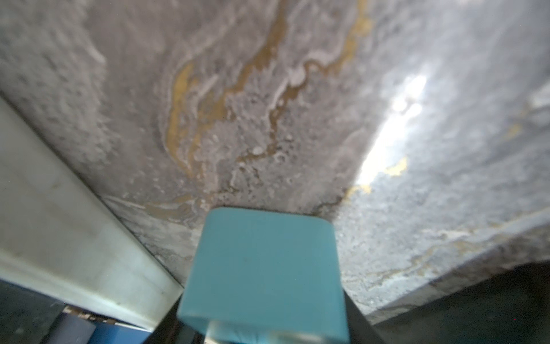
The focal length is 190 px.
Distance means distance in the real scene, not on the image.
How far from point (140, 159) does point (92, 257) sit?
5.1cm

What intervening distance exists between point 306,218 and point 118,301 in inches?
3.97

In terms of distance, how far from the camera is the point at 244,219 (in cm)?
6.6

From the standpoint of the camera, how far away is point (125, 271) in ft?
0.32

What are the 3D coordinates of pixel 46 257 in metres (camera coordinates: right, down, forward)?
(-0.072, 0.027, 0.063)

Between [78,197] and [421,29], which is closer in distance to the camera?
[421,29]

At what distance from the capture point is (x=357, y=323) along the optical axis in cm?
6.0

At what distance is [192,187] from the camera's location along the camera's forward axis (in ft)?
0.22

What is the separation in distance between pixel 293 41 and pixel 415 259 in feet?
0.29

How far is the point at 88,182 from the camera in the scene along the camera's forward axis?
0.08 metres

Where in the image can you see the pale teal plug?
(261,268)

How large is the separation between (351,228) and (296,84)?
5.4cm

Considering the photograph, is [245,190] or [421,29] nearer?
[421,29]

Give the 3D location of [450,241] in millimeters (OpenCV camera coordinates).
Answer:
(64, 23, 66)

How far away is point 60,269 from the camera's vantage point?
6.7cm

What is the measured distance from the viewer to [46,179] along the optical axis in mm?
60

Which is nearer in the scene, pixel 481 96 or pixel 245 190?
pixel 481 96

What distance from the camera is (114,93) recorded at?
0.05m
